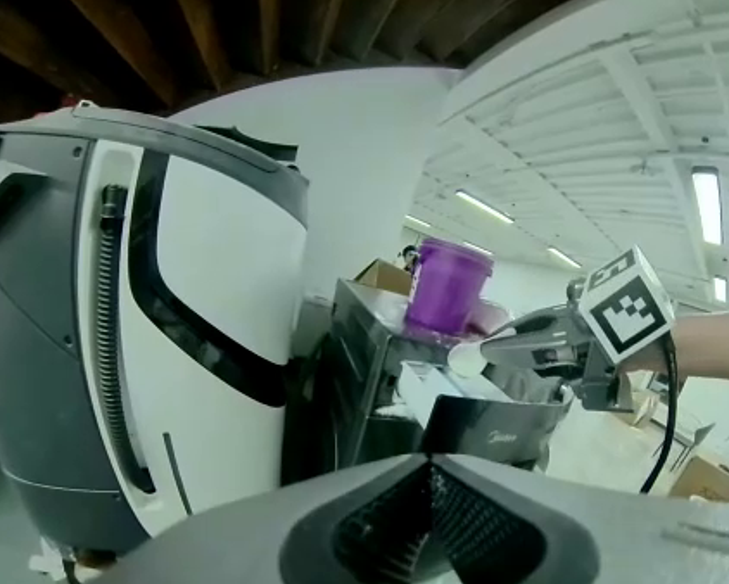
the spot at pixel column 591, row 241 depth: 336.7 cm.
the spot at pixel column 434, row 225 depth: 556.3 cm.
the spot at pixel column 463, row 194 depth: 393.9 cm.
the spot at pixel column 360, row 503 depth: 6.6 cm.
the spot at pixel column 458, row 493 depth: 7.2 cm.
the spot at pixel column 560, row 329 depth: 21.0 cm.
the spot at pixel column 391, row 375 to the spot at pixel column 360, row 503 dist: 32.1 cm.
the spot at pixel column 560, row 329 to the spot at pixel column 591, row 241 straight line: 486.7 cm.
